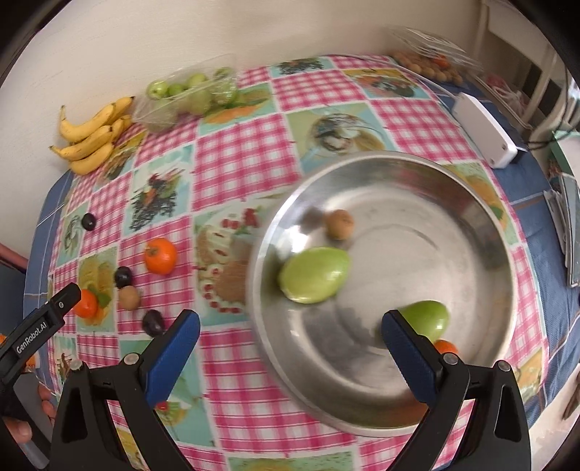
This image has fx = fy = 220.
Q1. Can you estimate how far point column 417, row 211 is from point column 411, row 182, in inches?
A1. 1 inch

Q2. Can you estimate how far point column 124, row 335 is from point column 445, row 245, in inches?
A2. 14 inches

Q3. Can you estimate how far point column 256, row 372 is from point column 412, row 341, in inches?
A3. 5 inches

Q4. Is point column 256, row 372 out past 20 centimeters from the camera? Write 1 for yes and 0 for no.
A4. 0

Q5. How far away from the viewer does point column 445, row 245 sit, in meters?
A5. 0.17 meters

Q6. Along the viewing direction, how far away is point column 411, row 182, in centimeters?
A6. 18 centimeters

